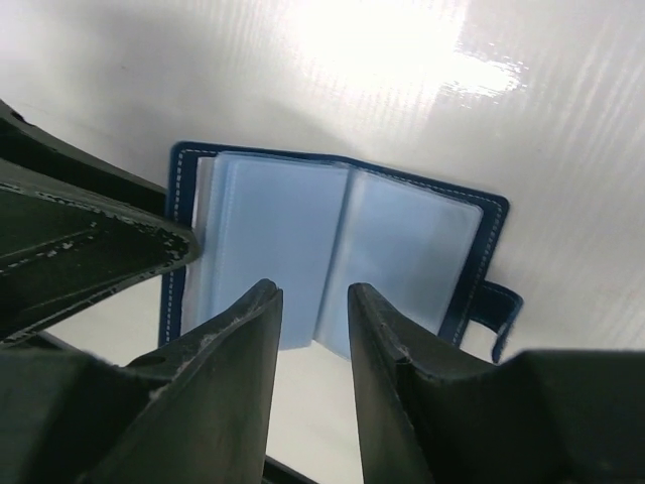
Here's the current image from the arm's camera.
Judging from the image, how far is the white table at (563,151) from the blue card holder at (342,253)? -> 4.2 in.
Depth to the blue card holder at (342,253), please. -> 8.0 in.
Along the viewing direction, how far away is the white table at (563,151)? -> 6.4 in.
